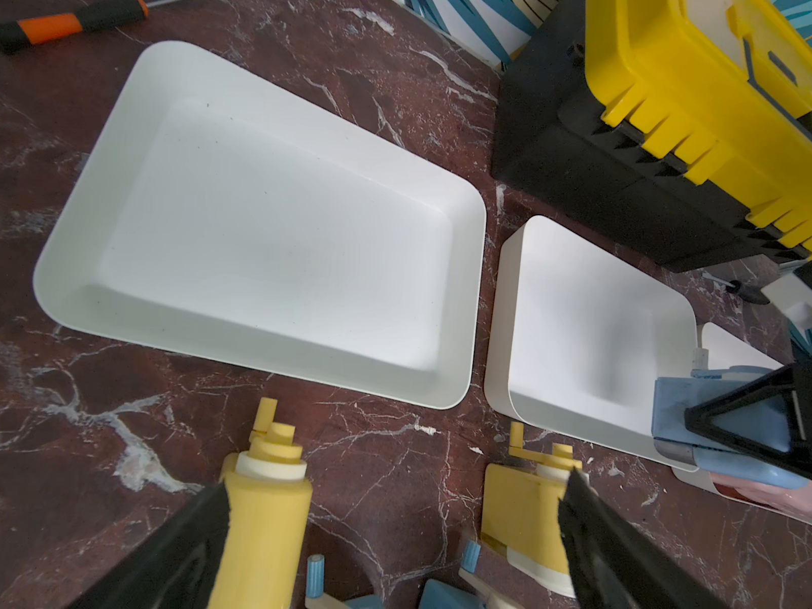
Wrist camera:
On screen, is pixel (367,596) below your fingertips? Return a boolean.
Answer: true
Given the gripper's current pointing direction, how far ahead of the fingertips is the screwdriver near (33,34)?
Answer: 0.21 m
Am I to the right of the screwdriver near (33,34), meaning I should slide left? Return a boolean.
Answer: true
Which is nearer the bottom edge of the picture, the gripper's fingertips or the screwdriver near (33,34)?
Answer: the gripper's fingertips
